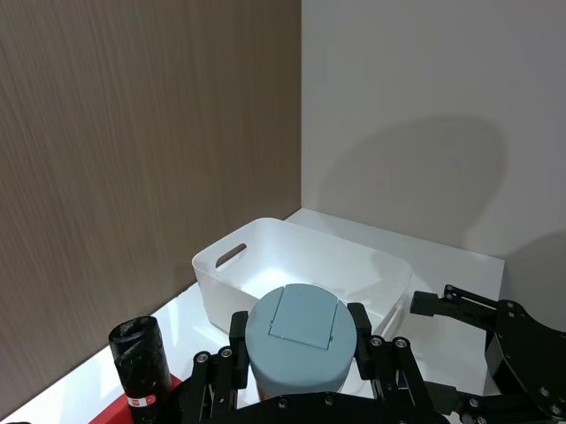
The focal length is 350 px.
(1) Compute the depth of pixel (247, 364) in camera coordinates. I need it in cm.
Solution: 15.9 cm
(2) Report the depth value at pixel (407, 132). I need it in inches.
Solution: 28.0 in
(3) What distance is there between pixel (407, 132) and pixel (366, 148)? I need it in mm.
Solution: 97 mm
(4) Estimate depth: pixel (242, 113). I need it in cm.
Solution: 67.4 cm
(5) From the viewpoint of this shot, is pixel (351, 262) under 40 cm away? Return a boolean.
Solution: false
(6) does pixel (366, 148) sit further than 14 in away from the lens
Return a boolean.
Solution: true
